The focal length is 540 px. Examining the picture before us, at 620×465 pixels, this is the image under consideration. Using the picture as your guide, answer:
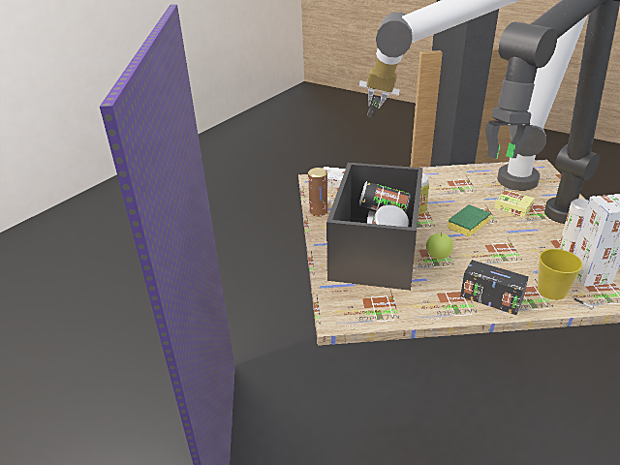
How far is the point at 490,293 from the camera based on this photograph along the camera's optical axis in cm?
118.9

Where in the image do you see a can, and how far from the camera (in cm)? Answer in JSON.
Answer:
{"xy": [383, 197], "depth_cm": 136.8}

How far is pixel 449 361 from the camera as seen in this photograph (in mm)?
2246

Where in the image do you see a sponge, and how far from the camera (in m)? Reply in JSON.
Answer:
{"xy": [469, 220], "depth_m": 1.453}

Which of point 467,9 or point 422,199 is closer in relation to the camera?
point 467,9

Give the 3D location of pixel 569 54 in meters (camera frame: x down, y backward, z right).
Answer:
(-0.470, -1.418, 0.686)

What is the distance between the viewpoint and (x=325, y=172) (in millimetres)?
1482

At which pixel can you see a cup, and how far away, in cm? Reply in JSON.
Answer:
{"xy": [555, 280], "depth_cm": 118.2}

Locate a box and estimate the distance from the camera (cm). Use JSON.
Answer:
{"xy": [600, 241], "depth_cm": 118.3}

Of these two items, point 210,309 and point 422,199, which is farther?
point 210,309

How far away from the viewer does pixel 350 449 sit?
192.4cm

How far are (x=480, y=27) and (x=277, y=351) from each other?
1.619 m

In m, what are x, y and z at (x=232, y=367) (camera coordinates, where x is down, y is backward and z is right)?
(0.542, -2.149, -0.313)

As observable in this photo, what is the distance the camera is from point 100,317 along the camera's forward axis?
2540 mm

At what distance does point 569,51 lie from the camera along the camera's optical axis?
1.412 m

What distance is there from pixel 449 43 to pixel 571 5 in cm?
149.6

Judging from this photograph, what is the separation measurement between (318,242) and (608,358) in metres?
1.542

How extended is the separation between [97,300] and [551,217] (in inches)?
82.79

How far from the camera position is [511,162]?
163.0cm

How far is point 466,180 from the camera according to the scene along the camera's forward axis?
1692mm

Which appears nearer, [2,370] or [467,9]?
[467,9]
